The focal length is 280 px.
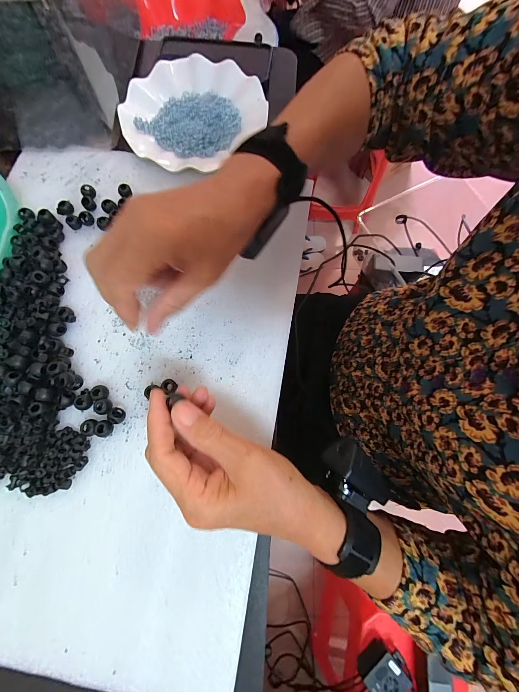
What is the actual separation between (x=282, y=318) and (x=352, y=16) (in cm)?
72.8

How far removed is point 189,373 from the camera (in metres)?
0.281

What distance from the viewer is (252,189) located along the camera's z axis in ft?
0.653

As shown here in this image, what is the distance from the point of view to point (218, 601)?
23.3cm

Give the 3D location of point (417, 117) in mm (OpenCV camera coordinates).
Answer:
(138, -199, 241)

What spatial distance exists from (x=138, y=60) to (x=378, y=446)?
655mm

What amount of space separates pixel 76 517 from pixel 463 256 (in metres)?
0.402

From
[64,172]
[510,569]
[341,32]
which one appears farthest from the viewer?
[341,32]

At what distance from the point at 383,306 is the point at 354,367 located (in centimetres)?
10.6

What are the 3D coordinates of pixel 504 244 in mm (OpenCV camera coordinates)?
(182, -75, 205)

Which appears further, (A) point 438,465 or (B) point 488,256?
(A) point 438,465

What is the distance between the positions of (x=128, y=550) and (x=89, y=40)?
0.612m

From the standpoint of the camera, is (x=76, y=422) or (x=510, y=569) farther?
(x=76, y=422)

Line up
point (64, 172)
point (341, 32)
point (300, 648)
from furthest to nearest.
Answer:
point (300, 648)
point (341, 32)
point (64, 172)

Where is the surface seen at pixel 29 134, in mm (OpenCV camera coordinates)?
(-299, -274, 358)

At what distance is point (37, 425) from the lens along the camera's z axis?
252 millimetres

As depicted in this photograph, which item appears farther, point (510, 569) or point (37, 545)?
point (37, 545)

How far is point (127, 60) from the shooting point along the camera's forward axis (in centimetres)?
38.6

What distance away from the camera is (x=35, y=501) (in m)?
0.250

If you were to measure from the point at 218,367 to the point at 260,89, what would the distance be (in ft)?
1.232

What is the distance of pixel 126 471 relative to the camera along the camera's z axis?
259 mm

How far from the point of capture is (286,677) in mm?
728

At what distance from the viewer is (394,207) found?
78.7 centimetres
